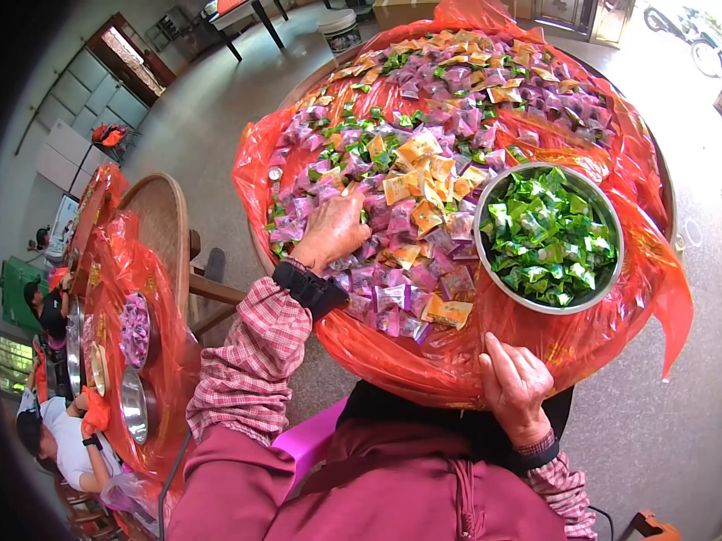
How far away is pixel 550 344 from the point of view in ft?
0.92

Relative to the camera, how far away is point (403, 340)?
1.164ft

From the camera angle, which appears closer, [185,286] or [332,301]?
[332,301]

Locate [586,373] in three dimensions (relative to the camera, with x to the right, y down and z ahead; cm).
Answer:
(29.3, 14.1, 25.8)

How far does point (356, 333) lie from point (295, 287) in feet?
0.35

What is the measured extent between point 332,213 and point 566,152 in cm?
41.4

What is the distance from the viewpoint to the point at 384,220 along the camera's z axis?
16.06 inches

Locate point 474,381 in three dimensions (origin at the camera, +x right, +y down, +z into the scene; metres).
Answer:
(0.131, 0.134, 0.291)

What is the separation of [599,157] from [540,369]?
0.40 meters

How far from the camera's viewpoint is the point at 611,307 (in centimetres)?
25.7

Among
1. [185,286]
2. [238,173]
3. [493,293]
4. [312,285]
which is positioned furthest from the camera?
[185,286]

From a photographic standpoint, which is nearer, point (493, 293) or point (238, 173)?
point (493, 293)

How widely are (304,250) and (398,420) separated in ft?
0.97

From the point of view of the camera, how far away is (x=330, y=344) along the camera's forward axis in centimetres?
35.2

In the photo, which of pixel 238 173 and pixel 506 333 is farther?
pixel 238 173

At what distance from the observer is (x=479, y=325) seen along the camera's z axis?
338 millimetres

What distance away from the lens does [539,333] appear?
11.65 inches

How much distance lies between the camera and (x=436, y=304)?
0.36 meters

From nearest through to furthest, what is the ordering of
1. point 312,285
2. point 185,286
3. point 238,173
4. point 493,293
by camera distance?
1. point 312,285
2. point 493,293
3. point 238,173
4. point 185,286

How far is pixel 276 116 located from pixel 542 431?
72.5cm

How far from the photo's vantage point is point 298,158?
1.706ft

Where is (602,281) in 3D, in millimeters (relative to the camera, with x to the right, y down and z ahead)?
(306, 14, 256)

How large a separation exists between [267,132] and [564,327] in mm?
625
